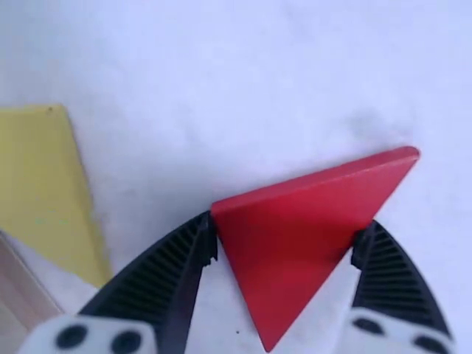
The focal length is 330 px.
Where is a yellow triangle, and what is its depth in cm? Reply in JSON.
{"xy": [46, 209], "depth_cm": 12.0}
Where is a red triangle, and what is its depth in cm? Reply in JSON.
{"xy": [285, 232], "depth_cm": 11.7}
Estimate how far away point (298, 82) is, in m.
0.102
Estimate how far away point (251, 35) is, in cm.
9.7
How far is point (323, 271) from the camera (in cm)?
12.6
